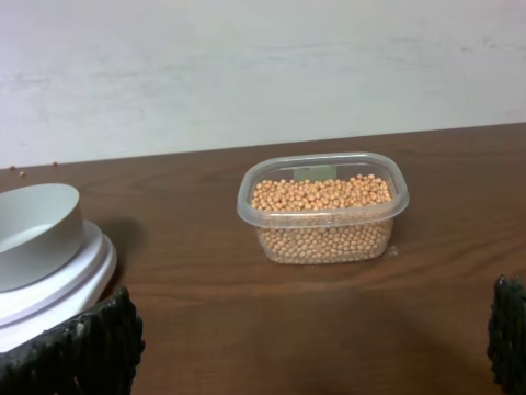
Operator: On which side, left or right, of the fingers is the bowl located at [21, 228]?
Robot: Left
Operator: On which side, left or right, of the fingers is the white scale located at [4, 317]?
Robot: Left
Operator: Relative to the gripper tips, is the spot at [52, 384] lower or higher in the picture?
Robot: Lower
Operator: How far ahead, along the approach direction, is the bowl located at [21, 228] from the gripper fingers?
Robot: 9.4 inches
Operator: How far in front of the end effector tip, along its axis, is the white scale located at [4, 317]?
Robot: 5.6 inches
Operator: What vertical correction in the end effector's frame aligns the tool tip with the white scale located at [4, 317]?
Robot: 5.3 inches down
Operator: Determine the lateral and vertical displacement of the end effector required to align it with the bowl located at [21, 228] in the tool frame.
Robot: 11.5 inches left, then 4.3 inches down
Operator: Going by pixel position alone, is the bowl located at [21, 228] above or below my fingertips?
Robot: Above
